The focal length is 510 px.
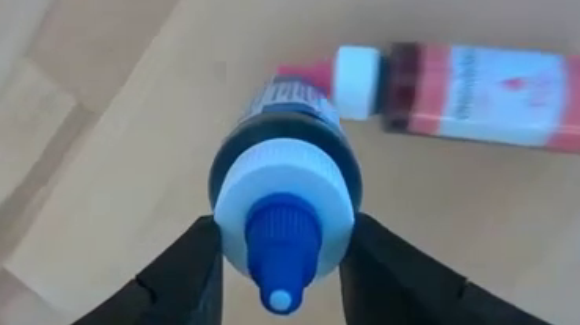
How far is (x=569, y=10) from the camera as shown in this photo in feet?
0.659

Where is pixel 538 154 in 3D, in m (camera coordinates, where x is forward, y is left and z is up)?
(0.216, -0.097, 0.003)

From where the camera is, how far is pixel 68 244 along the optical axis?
241mm

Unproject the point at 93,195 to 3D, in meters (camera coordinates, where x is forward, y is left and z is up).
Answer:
(0.233, 0.094, -0.016)

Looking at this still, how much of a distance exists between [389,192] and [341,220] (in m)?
0.132

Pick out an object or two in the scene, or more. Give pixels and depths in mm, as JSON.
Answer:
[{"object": "blue-capped food coloring bottle", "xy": [285, 197], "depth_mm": 94}, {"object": "red bottle", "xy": [481, 96], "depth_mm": 181}]

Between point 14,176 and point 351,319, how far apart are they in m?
0.202

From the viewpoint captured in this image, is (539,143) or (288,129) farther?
(539,143)

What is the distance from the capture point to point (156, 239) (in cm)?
23.7

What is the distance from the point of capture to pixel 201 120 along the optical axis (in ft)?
0.722

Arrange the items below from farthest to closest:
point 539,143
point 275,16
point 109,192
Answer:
point 109,192 > point 275,16 > point 539,143

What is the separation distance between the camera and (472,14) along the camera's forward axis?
0.203m

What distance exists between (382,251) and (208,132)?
5.77 inches

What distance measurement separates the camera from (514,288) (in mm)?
233

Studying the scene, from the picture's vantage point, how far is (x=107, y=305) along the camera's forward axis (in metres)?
0.065

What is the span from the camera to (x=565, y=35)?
0.667ft

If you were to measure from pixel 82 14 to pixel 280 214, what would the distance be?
0.543ft

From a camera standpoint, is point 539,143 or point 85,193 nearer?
point 539,143
